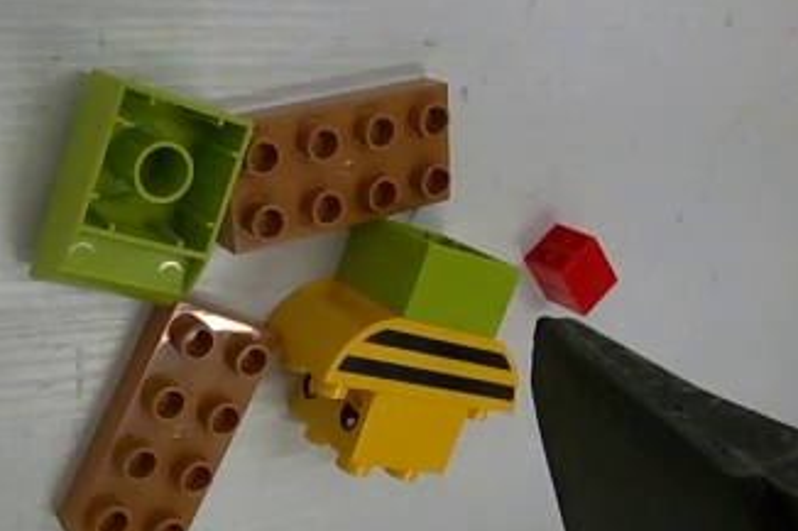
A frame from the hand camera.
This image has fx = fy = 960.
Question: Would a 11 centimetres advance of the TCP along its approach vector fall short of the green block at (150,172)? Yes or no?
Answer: No.

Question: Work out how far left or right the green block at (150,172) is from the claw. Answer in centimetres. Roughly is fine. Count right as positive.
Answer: -2

